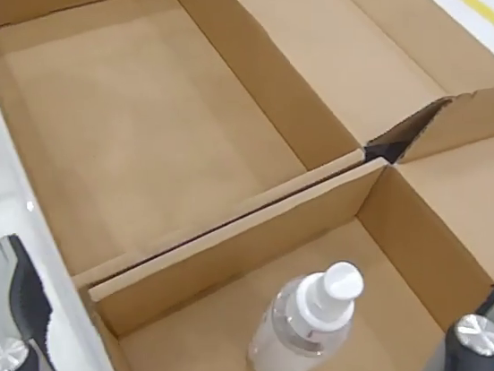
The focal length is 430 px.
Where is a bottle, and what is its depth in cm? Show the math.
Location: (305, 325)
Edges: (273, 300), (342, 342)
Size in the image = √((342 − 273)² + (342 − 300)²) = 81 px
True size ≈ 3.7 cm
Distance from the camera = focal length × true size / size in the image = 430 × 3.7 / 81 = 19.6 cm
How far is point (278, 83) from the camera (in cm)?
35.6
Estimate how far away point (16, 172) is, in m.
0.222
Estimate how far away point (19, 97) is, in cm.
36.3
